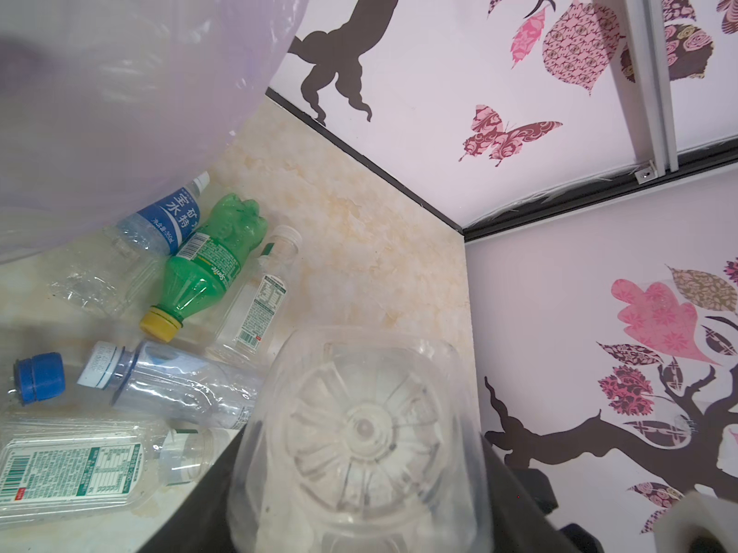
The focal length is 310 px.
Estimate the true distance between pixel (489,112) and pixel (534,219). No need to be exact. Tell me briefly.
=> Roughly 0.35 meters.
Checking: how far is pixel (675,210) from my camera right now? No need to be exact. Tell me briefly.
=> Approximately 0.65 meters.
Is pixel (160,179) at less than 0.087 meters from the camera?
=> no
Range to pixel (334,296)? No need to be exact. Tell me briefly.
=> Depth: 0.48 meters.
